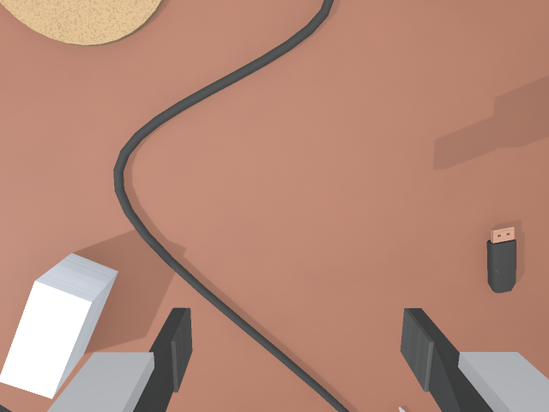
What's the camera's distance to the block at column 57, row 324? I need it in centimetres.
About 19.1 cm
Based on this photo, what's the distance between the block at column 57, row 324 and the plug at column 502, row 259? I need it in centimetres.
About 27.3 cm
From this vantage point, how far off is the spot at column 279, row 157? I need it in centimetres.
About 21.4 cm
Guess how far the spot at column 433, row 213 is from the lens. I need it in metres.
About 0.229 m
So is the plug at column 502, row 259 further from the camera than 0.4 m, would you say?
No
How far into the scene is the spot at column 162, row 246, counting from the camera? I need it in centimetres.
About 22.2 cm
